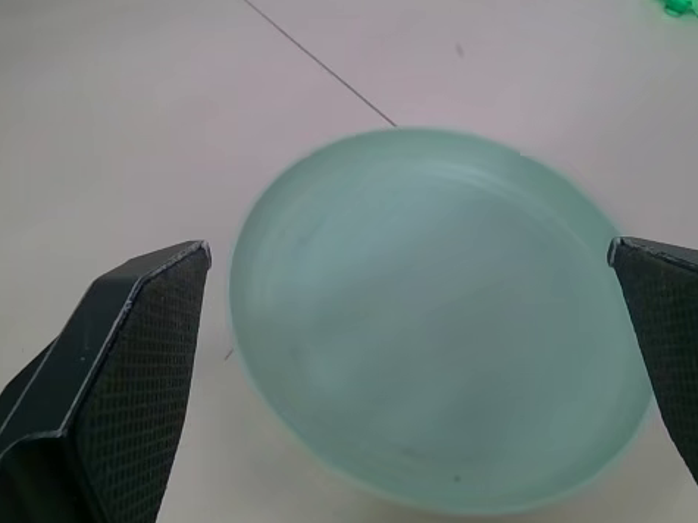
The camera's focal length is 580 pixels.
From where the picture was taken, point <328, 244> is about 0.297 metres away.
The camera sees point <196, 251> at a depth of 0.095 metres.
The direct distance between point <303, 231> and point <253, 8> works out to 0.217 metres.
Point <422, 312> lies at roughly 0.284 metres from the camera.
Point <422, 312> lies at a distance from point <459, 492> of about 0.085 metres.
